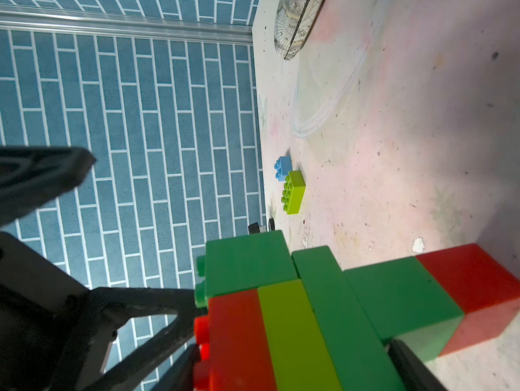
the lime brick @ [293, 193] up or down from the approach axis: down
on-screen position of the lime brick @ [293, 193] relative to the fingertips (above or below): above
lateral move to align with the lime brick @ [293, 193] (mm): right by 2
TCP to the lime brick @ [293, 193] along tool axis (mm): 281
